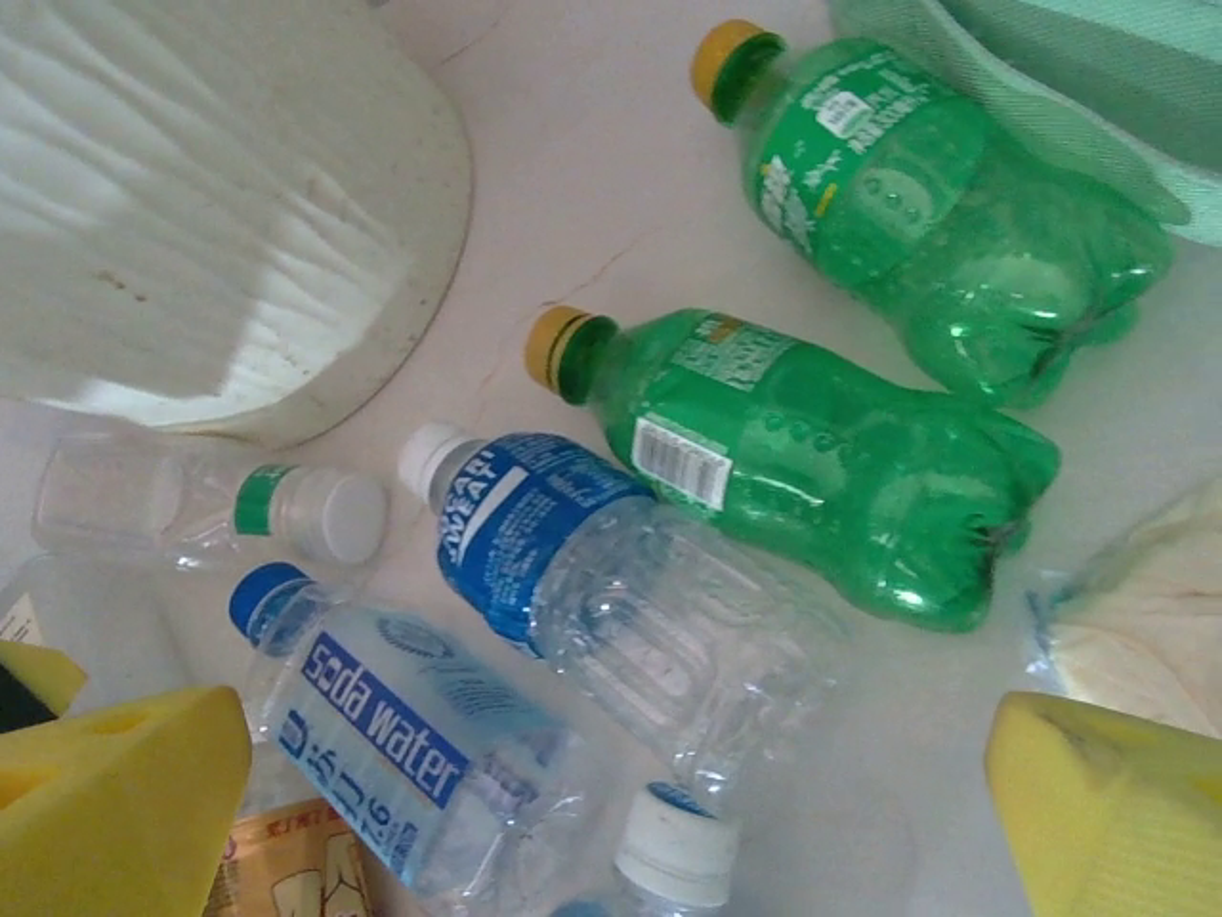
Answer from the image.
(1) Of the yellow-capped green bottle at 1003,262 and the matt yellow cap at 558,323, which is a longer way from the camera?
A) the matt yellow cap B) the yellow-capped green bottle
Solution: A) the matt yellow cap
